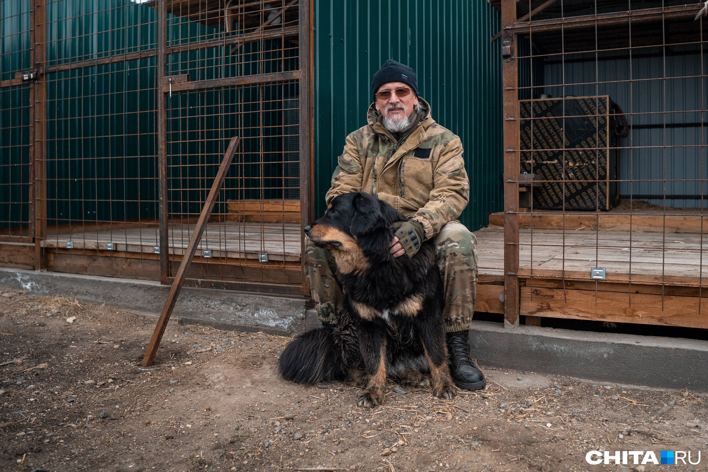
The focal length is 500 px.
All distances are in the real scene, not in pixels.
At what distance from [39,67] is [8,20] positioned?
1.78 m

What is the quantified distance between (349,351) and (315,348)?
0.71 ft

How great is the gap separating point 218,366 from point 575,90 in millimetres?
8061

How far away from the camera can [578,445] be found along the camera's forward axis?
215 cm

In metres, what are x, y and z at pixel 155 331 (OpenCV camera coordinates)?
(-1.27, 0.61, 3.21)

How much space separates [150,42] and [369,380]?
5.55m

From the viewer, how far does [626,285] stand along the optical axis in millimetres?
2910

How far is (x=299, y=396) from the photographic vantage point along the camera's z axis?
275 centimetres

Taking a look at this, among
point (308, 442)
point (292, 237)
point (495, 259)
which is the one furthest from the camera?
point (292, 237)

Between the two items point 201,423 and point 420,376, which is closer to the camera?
point 201,423

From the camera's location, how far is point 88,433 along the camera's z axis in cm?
233

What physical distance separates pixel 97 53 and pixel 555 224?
5.53m

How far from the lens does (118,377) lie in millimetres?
3033

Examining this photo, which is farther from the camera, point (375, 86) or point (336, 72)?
point (336, 72)

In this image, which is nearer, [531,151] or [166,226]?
[531,151]

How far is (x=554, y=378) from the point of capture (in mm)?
2949

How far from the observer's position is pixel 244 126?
6582 millimetres

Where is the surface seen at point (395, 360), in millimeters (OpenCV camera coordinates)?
(237, 719, 2891)

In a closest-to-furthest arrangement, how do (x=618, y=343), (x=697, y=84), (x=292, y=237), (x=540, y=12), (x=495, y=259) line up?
1. (x=618, y=343)
2. (x=495, y=259)
3. (x=292, y=237)
4. (x=540, y=12)
5. (x=697, y=84)

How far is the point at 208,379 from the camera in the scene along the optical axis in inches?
118

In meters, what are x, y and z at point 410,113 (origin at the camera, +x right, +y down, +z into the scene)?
(0.35, -0.78, 3.17)

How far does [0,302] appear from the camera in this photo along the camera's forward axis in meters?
4.77

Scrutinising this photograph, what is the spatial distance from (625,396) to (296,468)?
182cm
